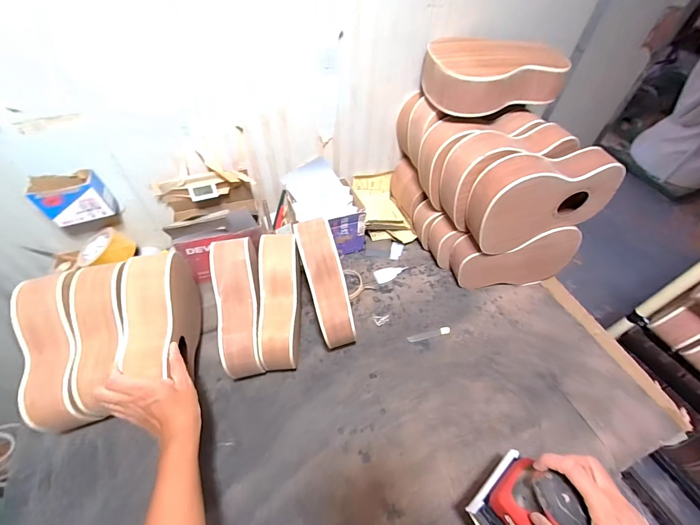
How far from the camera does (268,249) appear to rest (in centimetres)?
61.9

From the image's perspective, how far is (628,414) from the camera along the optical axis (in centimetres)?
64.4

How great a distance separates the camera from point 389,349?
72.0 cm

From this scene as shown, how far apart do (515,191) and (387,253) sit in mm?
382

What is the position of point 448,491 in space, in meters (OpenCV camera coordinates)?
(0.169, 0.395, 0.557)

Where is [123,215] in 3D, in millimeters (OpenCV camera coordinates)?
(-518, -109, 742)

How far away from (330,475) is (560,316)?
630 millimetres

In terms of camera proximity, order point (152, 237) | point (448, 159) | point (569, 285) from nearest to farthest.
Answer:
point (448, 159) < point (152, 237) < point (569, 285)

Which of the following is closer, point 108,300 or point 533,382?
point 108,300

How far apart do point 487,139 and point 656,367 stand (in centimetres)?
97.0

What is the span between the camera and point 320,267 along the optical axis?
0.630 metres

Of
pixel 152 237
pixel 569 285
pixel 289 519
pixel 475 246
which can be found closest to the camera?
pixel 289 519

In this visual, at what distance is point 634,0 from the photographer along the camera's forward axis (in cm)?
80.6

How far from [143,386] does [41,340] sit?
0.259 m

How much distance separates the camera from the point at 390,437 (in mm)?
615

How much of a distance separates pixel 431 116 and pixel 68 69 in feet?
2.131

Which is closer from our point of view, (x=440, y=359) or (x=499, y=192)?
(x=499, y=192)

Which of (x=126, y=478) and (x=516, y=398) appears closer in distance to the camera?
(x=126, y=478)

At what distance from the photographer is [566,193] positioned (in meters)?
0.594

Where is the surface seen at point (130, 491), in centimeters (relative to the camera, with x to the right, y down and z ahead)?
(-37.0, 38.7, 54.7)

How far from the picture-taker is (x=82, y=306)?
1.806ft

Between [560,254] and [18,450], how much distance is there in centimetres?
113.8

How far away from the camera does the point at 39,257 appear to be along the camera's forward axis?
2.465 feet
